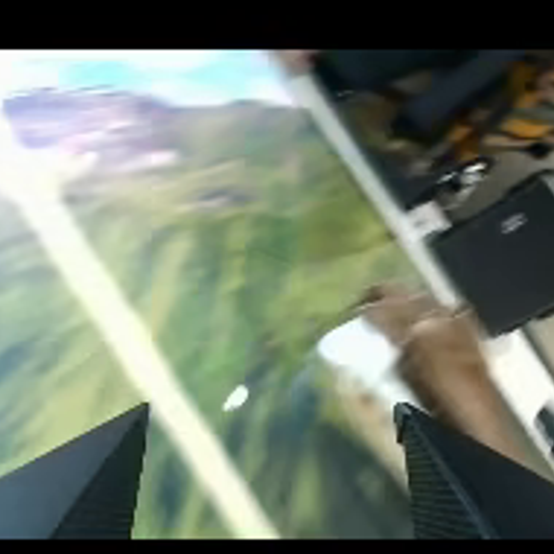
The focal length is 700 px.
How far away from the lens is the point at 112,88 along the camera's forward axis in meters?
0.66

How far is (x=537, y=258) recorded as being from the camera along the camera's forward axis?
1.45 meters

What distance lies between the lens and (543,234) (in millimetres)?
1442

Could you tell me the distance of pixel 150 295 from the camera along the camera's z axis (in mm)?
565

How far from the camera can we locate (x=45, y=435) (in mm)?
448

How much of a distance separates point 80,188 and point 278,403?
0.24m

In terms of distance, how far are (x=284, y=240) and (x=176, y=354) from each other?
8.34 inches

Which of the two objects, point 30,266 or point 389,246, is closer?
point 30,266

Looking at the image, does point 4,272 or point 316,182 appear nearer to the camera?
point 4,272

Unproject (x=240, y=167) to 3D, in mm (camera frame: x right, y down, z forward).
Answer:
(-38, -113, 731)

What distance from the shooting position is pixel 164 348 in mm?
547

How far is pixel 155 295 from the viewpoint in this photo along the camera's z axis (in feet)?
1.86

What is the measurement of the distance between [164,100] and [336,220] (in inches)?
9.18

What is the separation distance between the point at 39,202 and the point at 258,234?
0.23 metres

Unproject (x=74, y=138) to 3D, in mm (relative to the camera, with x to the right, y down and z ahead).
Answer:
(-171, -117, 595)

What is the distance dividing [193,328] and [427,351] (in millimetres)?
219

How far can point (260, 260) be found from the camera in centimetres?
67.7

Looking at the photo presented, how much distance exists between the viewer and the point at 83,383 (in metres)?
0.48

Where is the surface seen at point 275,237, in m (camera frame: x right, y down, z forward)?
(-0.001, -0.040, 0.710)

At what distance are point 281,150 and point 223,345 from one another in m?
0.30

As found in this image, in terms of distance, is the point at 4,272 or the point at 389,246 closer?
the point at 4,272
